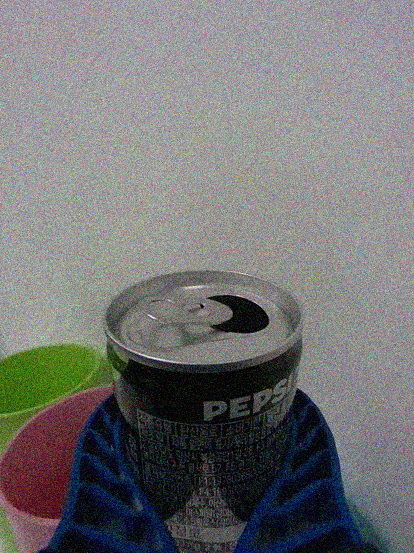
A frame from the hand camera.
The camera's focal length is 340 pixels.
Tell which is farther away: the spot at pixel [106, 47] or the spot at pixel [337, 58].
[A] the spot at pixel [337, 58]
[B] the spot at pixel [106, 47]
[B] the spot at pixel [106, 47]
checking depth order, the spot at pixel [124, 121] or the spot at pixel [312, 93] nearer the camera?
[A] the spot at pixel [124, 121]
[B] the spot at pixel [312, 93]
[B] the spot at pixel [312, 93]
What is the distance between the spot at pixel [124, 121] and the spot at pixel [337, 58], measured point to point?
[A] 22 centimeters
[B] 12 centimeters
[A] 22 centimeters
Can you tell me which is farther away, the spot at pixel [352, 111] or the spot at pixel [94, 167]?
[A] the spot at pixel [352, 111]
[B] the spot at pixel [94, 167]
[B] the spot at pixel [94, 167]
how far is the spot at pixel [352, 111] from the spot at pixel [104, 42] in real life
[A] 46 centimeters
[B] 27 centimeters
[B] 27 centimeters
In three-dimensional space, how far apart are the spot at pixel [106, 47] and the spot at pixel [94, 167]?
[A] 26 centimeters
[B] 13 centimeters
[B] 13 centimeters
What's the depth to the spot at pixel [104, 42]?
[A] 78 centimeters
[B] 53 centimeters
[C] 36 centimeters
[C] 36 centimeters
